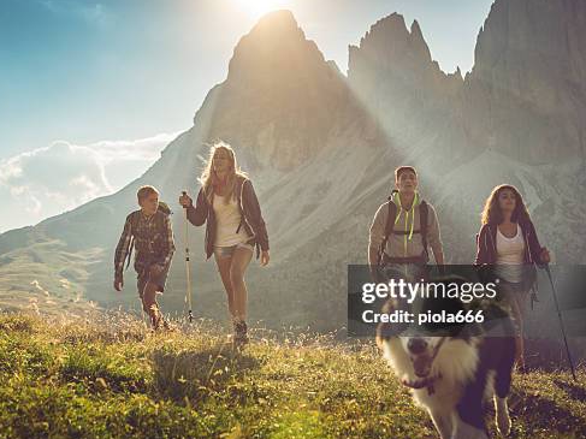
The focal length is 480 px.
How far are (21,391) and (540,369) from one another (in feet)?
35.5

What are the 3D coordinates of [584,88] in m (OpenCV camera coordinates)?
(42.01, -18.93, 69.71)

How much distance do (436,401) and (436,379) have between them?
0.22m

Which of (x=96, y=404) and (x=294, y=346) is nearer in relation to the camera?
(x=96, y=404)

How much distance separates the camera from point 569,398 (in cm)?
737

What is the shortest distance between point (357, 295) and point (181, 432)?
3894 centimetres

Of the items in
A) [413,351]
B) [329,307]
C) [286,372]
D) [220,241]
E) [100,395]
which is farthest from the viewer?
[329,307]

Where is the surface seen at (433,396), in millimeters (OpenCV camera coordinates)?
(1167, 1469, 3981)

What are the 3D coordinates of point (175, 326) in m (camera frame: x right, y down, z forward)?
(-2.26, 2.05, 9.06)

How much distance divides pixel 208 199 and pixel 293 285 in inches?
1890

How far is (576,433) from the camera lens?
5.60 m

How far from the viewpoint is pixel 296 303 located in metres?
51.1

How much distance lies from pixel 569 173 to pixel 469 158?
40.7 feet

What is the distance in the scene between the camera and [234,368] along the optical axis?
240 inches

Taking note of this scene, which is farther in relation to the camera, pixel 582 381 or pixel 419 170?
pixel 419 170

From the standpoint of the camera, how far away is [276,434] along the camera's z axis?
166 inches

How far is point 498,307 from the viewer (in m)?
4.62

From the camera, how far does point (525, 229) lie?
7.67m

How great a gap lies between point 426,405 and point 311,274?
52.8 meters

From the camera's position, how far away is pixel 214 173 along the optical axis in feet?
28.3

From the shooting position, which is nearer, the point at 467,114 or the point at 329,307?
the point at 329,307

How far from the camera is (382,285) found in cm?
681

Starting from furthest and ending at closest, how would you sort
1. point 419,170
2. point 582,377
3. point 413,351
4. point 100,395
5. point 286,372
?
point 419,170 > point 582,377 > point 286,372 > point 100,395 > point 413,351
